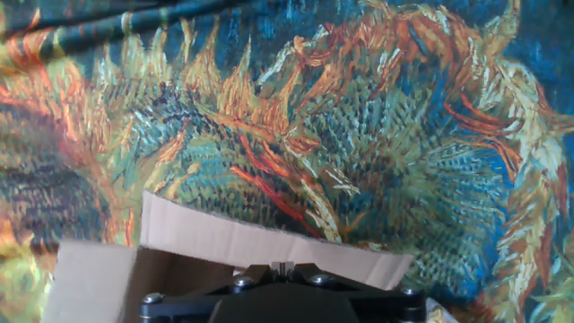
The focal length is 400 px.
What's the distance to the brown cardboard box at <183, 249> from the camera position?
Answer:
Approx. 313 mm.
